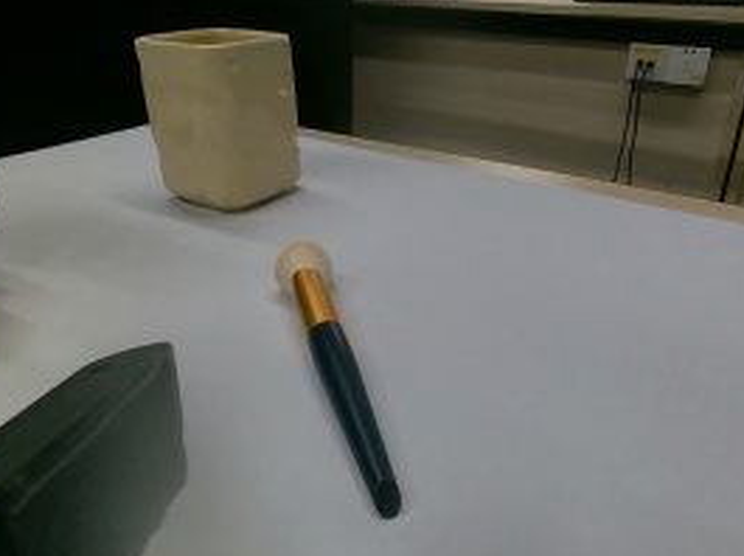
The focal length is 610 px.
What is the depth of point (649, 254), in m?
0.363
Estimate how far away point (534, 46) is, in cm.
147.8
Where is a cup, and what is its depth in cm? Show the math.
Location: (214, 71)
Endpoints: (151, 127), (293, 109)
Span in pixels = √((293 - 151)² + (127 - 109)²) = 143 px
Actual span ≈ 9.6 cm
Distance = focal length × actual span / span in pixels = 610 × 9.6 / 143 = 41.0 cm
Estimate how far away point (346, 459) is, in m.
0.214
